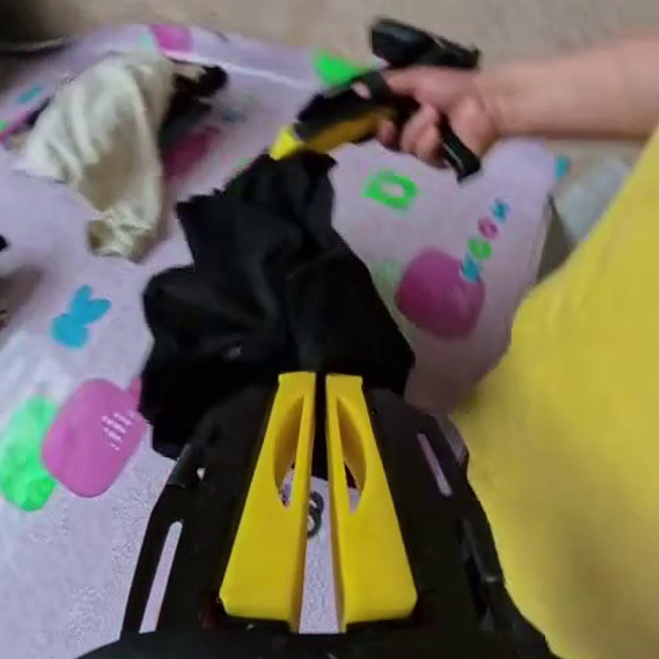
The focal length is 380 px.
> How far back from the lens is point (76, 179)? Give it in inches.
In camera coordinates, point (76, 179) has a depth of 18.1 in.
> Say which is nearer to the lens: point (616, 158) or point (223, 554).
In this photo, of point (616, 158) and point (223, 554), the one closer to the camera is point (223, 554).
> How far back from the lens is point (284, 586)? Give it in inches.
As far as I can tell, point (284, 586) is 2.3 in from the camera.
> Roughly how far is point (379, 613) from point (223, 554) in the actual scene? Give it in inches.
Measured point to point, point (379, 613) and point (223, 554) are 1.3 in apart.
